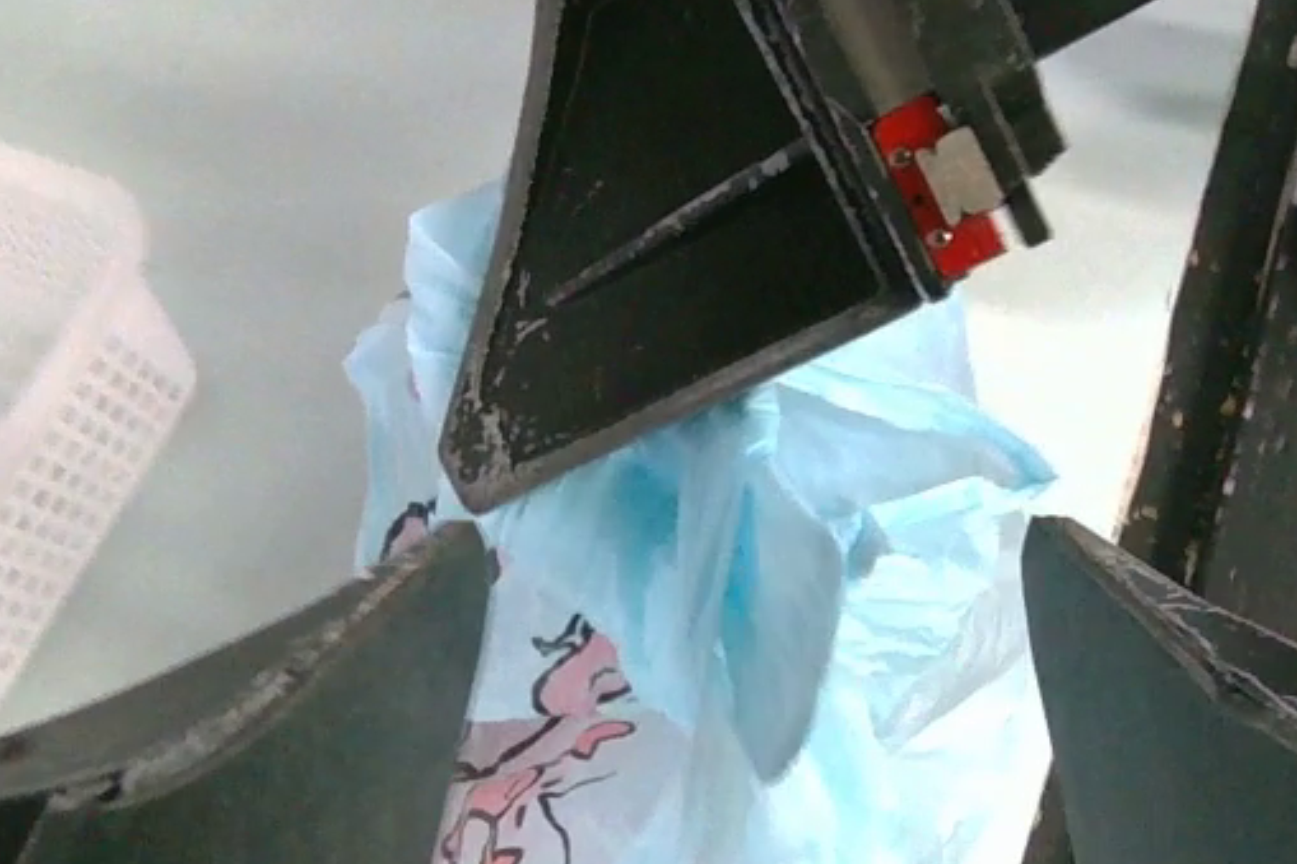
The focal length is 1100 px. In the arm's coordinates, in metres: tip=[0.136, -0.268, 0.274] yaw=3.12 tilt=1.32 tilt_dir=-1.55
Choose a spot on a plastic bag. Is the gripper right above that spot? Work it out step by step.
Plastic bag: pixel (763, 531)
Spot straight below the gripper: (755, 544)
Gap right in the picture ≈ 0.001 m
Gap up in the picture ≈ 0.001 m
Picture right, in the arm's axes = (cos(yaw), sin(yaw)) = (cos(3.12), sin(3.12)) = (-1.000, 0.022)
Picture up, in the arm's axes = (-sin(yaw), cos(yaw)) = (-0.022, -1.000)
Move = gap right * picture right + gap up * picture up = 0.001 * (-1.000, 0.022) + 0.001 * (-0.022, -1.000) = (-0.001, -0.001) m
Target = tip + move = (0.136, -0.268) + (-0.001, -0.001) = (0.135, -0.269) m
Length of the move = sqrt((-0.001)^2 + (-0.001)^2) = 0.001 m
Lined up (within 0.02 m)? 0.001 < 0.02, so yes
